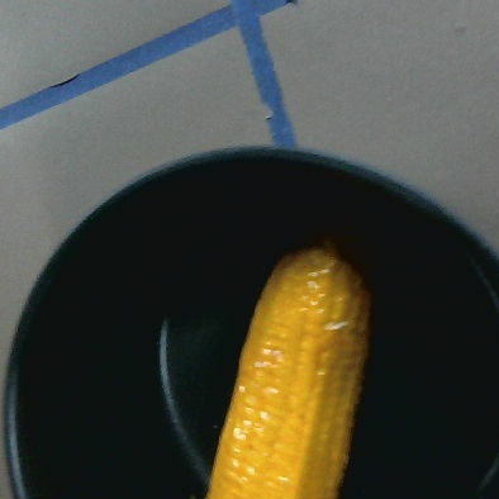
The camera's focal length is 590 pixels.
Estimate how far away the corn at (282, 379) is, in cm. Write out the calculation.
Physical span ≈ 4.4 cm
Opposite edges: (240, 369), (357, 397)
Apparent span = √((357 - 240)² + (397 - 369)²) = 120 px
Depth = focal length · physical span / apparent span = 590 · 4.4 / 120 = 21.6 cm
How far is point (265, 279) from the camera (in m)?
0.25
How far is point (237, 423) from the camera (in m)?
0.21
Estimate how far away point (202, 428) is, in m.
0.26
